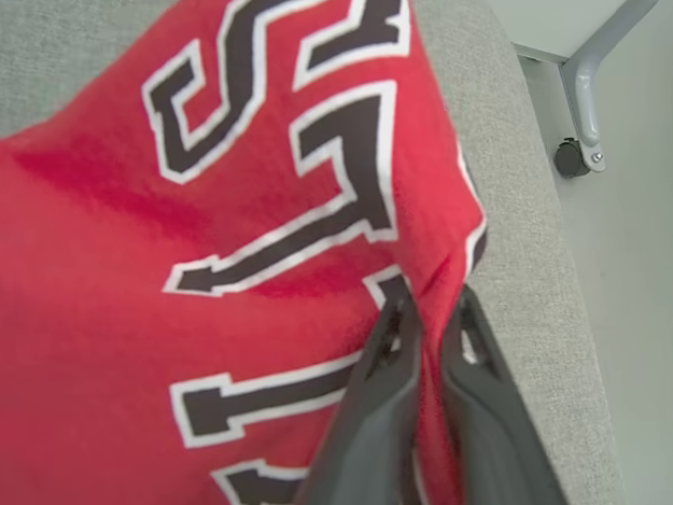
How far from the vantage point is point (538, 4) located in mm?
745

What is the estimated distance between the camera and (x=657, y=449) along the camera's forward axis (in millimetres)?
653

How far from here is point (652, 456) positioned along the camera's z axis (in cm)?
64.7

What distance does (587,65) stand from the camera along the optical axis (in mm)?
816

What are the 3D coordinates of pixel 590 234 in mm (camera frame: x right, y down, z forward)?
(385, -28, 761)

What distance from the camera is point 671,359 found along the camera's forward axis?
0.717 metres

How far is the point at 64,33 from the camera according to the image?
8.70 inches

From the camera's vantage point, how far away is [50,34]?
21.8 centimetres

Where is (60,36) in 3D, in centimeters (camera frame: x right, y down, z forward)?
(-10.7, -8.5, 22.0)

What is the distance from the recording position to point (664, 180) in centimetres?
84.1

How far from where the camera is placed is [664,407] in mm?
681
